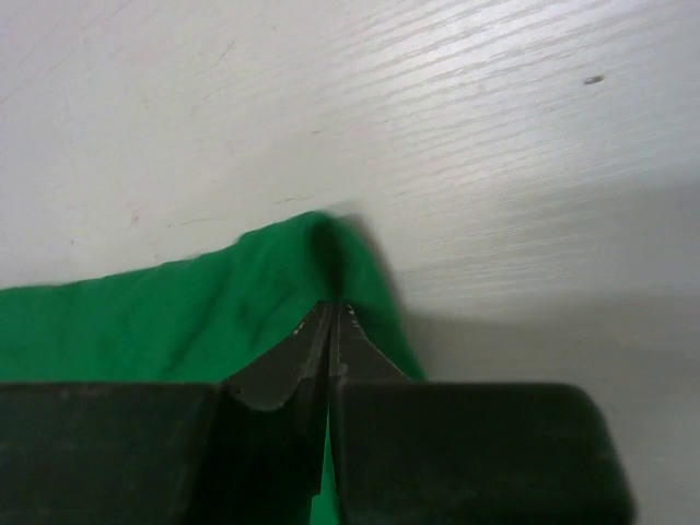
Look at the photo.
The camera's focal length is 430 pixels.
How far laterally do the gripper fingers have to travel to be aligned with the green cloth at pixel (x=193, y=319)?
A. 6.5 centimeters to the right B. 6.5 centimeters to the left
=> B.
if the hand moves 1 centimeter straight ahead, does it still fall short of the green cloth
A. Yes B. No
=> A.
